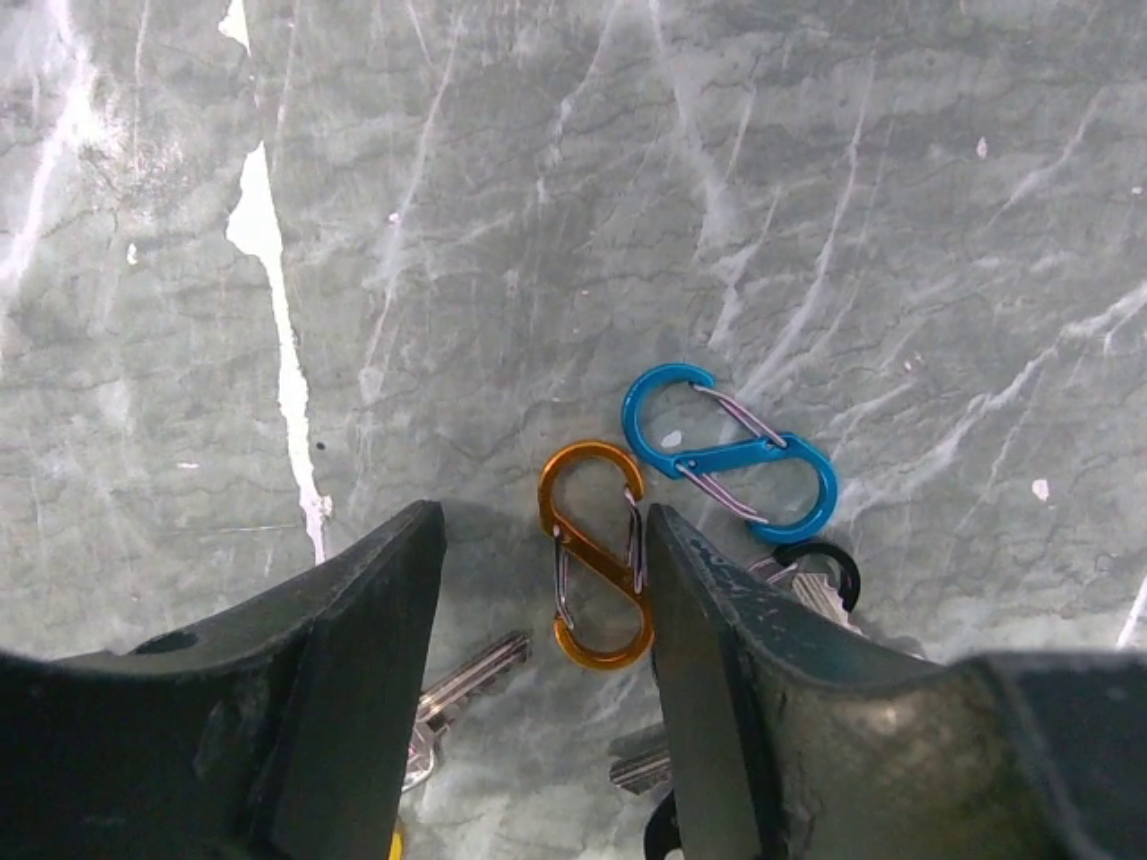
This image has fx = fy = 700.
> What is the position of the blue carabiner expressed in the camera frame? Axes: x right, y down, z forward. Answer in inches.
(1.7, 0.1, 5.8)
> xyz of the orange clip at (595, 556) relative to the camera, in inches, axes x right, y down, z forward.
(0.2, 1.0, 6.0)
